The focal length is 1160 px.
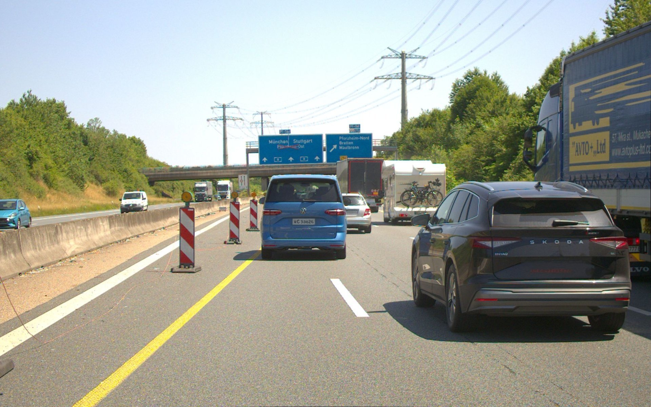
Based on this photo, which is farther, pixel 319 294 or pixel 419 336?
pixel 319 294

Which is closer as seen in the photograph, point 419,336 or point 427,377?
point 427,377

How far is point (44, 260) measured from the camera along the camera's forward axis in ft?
74.3

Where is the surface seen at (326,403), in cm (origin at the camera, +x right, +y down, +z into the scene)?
(2, 145, 832)

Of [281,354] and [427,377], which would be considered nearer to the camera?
[427,377]

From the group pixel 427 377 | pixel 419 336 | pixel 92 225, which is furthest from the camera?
pixel 92 225

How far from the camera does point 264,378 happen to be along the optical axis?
950 centimetres

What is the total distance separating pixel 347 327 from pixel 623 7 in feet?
201

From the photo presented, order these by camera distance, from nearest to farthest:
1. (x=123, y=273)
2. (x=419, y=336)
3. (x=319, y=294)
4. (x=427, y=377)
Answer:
1. (x=427, y=377)
2. (x=419, y=336)
3. (x=319, y=294)
4. (x=123, y=273)

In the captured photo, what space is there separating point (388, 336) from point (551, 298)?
6.23 feet

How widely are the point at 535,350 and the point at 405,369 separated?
1823 millimetres

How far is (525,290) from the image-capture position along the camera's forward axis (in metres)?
11.1

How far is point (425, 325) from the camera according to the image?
1324cm

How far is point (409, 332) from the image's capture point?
12489mm

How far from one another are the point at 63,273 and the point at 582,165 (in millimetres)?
9753

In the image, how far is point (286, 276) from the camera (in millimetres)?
20683

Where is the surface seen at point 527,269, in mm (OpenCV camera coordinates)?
(1949, 662, 11091)

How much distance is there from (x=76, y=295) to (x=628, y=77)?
928 cm

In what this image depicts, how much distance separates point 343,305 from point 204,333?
3.50 metres

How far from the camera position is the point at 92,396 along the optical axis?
8.58 meters

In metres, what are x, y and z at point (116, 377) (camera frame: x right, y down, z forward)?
(-1.68, 1.44, 9.45)

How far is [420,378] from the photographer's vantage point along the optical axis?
9.50 metres

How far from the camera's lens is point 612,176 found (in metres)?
19.4
